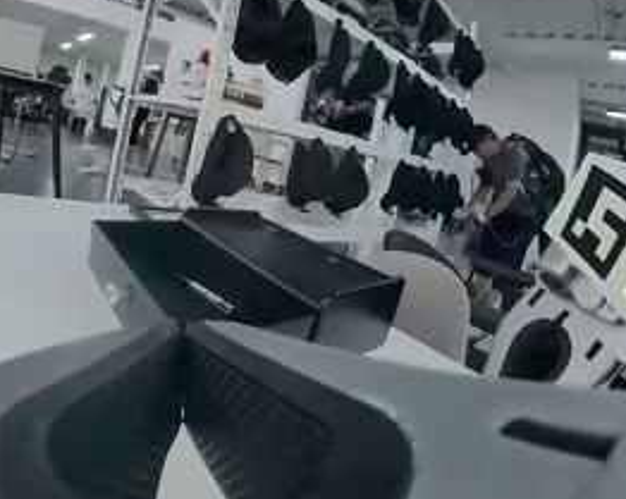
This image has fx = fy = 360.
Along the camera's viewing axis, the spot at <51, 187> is 80 in out.
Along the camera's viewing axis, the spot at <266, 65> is 38 in out.
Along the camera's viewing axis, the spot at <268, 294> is 14 in out.
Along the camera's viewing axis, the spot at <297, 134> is 45 in out.
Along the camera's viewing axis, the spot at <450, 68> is 78 in out.
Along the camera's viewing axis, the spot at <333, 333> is 13 in out.
